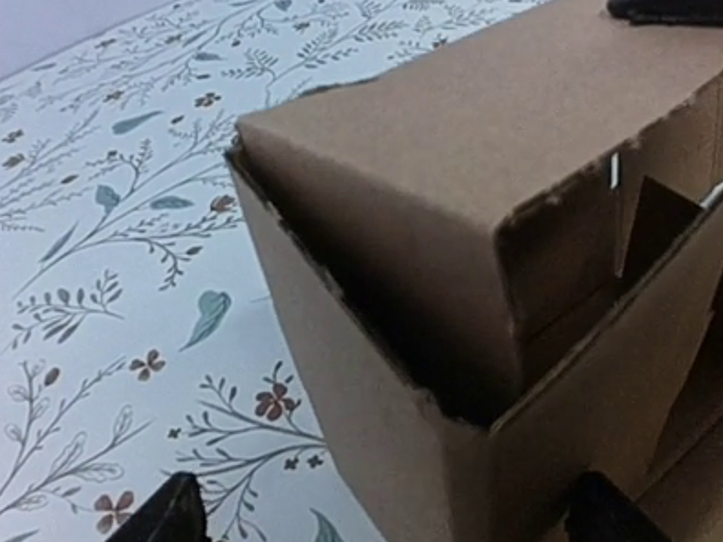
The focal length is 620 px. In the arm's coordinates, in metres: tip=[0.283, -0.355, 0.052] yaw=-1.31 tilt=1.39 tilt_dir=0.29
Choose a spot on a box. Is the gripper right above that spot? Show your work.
Box: pixel (412, 198)
Spot straight below the gripper: (386, 510)
Gap right in the image ≈ 0.011 m
Gap up in the image ≈ 0.006 m
Image right, in the arm's axes = (cos(yaw), sin(yaw)) = (cos(-1.31), sin(-1.31)) = (0.258, -0.966)
Image up, in the arm's axes = (-sin(yaw), cos(yaw)) = (0.966, 0.258)
Move = gap right * image right + gap up * image up = 0.011 * (0.258, -0.966) + 0.006 * (0.966, 0.258) = (0.009, -0.009) m
Target = tip + move = (0.283, -0.355) + (0.009, -0.009) = (0.292, -0.364) m
Distance to move = sqrt(0.009^2 + (-0.009)^2) = 0.013 m
Lined up (within 0.02 m)? 0.013 < 0.02, so yes
